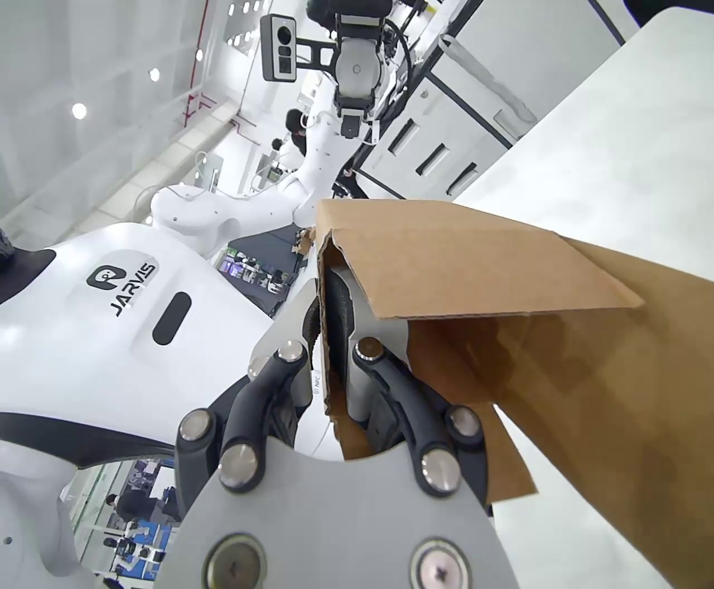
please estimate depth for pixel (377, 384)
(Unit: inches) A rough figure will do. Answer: 3in.
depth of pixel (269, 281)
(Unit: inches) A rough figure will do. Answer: 194in.
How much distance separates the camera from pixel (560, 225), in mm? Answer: 423mm.
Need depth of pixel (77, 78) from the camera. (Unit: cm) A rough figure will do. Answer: 326cm.
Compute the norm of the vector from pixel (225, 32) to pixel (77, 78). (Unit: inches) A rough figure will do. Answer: 125in.
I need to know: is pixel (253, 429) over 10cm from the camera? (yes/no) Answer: No.
